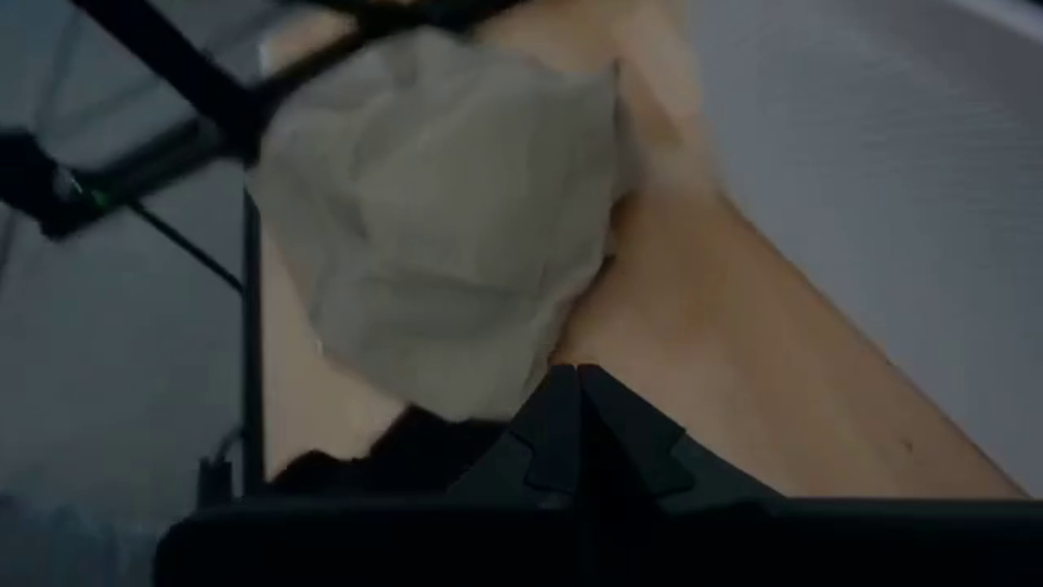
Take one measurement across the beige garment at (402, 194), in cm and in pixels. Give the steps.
True span: about 22.5 cm
Edges: (266, 140), (595, 271)
Span in pixels = sqrt((595 - 266)^2 + (271 - 140)^2) = 354 px
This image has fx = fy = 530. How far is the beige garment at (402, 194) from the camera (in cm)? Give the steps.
Distance = focal length * true span / span in pixels = 530 * 22.5 / 354 = 33.7 cm
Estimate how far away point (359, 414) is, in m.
0.383
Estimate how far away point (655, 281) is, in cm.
35.2
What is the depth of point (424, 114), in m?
0.318
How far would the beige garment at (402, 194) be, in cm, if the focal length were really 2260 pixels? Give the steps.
Distance = focal length * true span / span in pixels = 2260 * 22.5 / 354 = 143.6 cm
